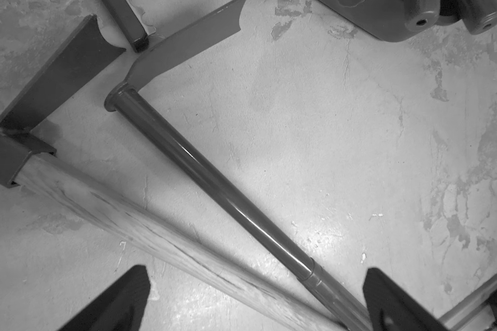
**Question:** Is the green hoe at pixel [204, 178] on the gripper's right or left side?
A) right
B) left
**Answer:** B) left

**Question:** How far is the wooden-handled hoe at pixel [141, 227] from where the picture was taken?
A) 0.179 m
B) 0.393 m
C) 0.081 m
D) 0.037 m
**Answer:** A) 0.179 m

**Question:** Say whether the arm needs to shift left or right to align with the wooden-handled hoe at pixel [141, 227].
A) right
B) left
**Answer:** B) left

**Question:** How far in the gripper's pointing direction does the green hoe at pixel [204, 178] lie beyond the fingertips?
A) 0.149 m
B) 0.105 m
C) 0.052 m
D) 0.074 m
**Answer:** B) 0.105 m

